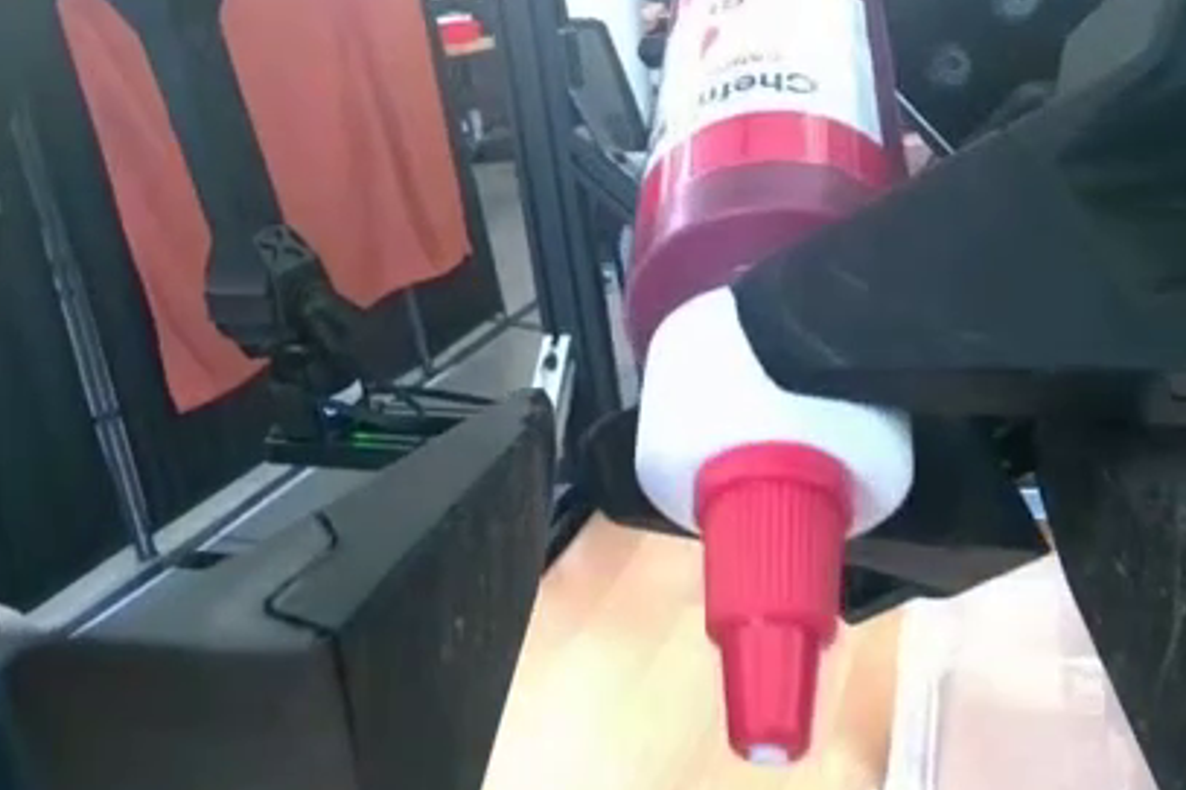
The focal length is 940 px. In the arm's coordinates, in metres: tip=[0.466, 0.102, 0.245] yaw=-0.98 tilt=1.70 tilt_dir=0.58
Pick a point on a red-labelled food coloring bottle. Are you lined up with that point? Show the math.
Red-labelled food coloring bottle: at (770, 467)
Where the gripper would land if lowered straight down: (820, 441)
Gap right in the image ≈ -0.006 m
Gap up in the image ≈ -0.021 m
Image right, in the arm's axes = (cos(yaw), sin(yaw)) = (cos(-0.98), sin(-0.98)) = (0.557, -0.830)
Image up, in the arm's axes = (-sin(yaw), cos(yaw)) = (0.830, 0.557)
Move = gap right × image right + gap up × image up = -0.006 × (0.557, -0.830) + (-0.021) × (0.830, 0.557) = (-0.021, -0.007) m
Goal = tip + move = (0.466, 0.102) + (-0.021, -0.007) = (0.445, 0.095) m
Distance to move = √((-0.021)² + (-0.007)²) = 0.022 m
Lined up (within 0.02 m)? 0.022 ≥ 0.02, so no
